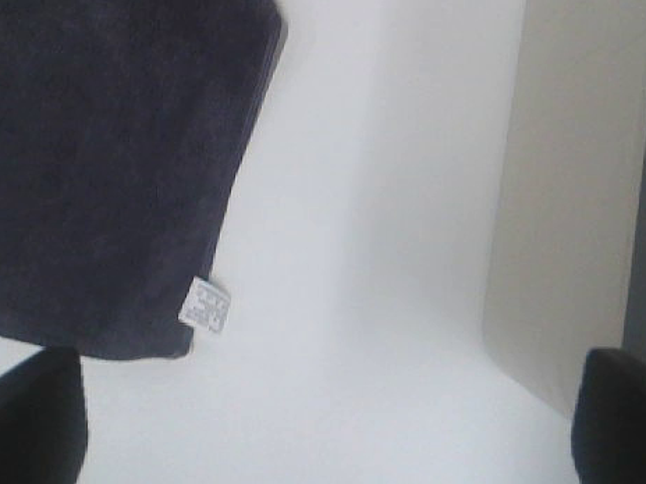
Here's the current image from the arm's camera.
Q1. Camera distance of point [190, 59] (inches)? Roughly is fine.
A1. That's 15 in.

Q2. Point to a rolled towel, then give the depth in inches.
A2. This photo doesn't show any rolled towel.

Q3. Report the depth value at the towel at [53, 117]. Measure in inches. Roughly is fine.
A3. 15 in.

